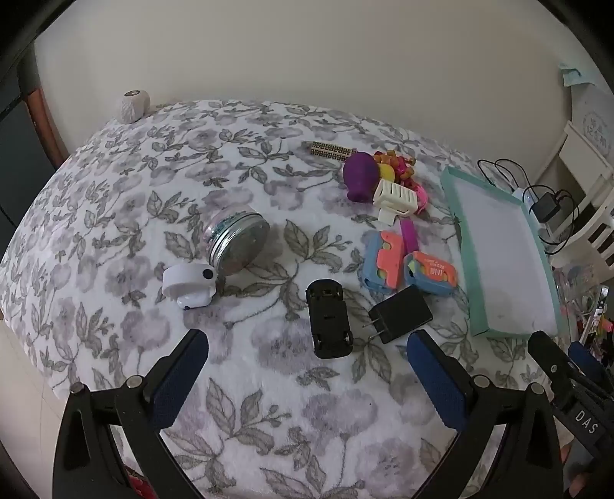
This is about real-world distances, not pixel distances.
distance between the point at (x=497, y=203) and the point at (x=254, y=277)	478 mm
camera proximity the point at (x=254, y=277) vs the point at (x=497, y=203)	The point at (x=254, y=277)
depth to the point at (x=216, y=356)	198 mm
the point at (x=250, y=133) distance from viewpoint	384 mm
